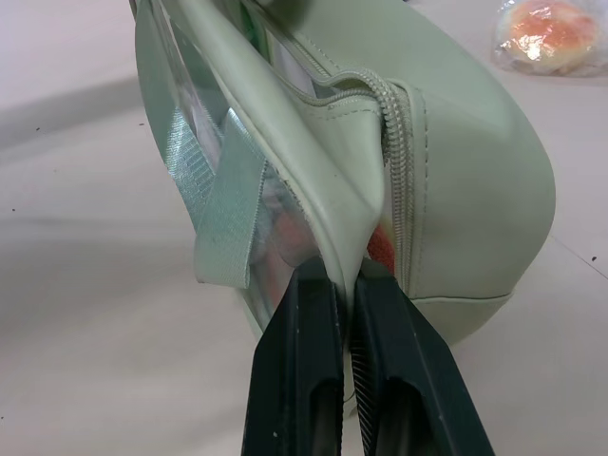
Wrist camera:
the spot at pixel column 599, row 306 distance from lens (mm)	208
the spot at pixel column 450, row 317 distance from lens (mm)	124
the spot at pixel column 567, row 253 distance from lens (mm)	232
the spot at pixel column 400, row 112 distance from lens (mm)	87
the spot at pixel column 47, row 159 distance from lens (mm)	305
the spot at pixel column 366, row 408 distance from lens (mm)	69
